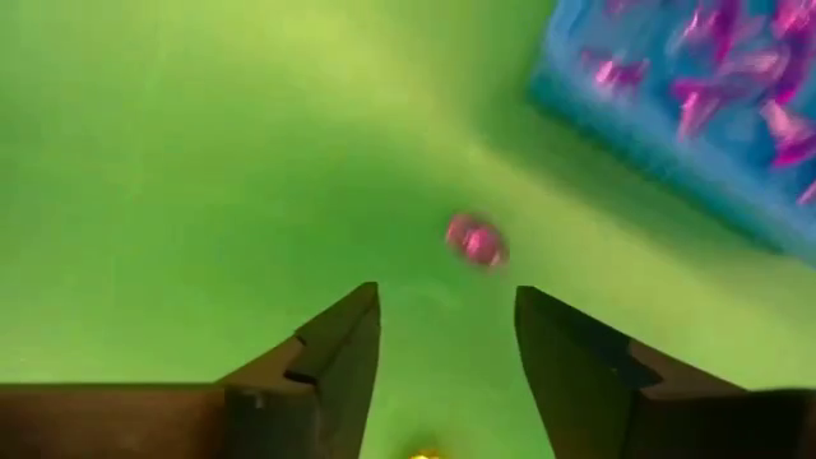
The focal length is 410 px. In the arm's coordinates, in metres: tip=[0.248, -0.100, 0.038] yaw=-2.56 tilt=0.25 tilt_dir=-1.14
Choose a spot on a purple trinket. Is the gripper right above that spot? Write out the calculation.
Purple trinket: at (476, 240)
Going straight down, the gripper lands at: (443, 279)
Error right in the picture ≈ 0.011 m
Error up in the picture ≈ 0.013 m
Picture right, in the arm's axes = (cos(yaw), sin(yaw)) = (cos(-2.56), sin(-2.56)) = (-0.836, -0.549)
Picture up, in the arm's axes = (-sin(yaw), cos(yaw)) = (0.549, -0.836)
Move = error right * picture right + error up * picture up = 0.011 * (-0.836, -0.549) + 0.013 * (0.549, -0.836) = (-0.002, -0.017) m
Goal = tip + move = (0.248, -0.100) + (-0.002, -0.017) = (0.246, -0.117) m
Distance to move = sqrt((-0.002)^2 + (-0.017)^2) = 0.017 m
Lined up (within 0.02 m)? 0.017 < 0.02, so yes
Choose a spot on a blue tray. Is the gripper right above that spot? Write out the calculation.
Blue tray: at (690, 88)
Going straight down, the gripper lands at: (443, 279)
Error right in the picture ≈ 0.076 m
Error up in the picture ≈ 0.060 m
Picture right, in the arm's axes = (cos(yaw), sin(yaw)) = (cos(-2.56), sin(-2.56)) = (-0.836, -0.549)
Picture up, in the arm's axes = (-sin(yaw), cos(yaw)) = (0.549, -0.836)
Move = error right * picture right + error up * picture up = 0.076 * (-0.836, -0.549) + 0.060 * (0.549, -0.836) = (-0.031, -0.092) m
Goal = tip + move = (0.248, -0.100) + (-0.031, -0.092) = (0.217, -0.192) m
Distance to move = sqrt((-0.031)^2 + (-0.092)^2) = 0.097 m
Lined up (within 0.02 m)? 0.097 >= 0.02, so no
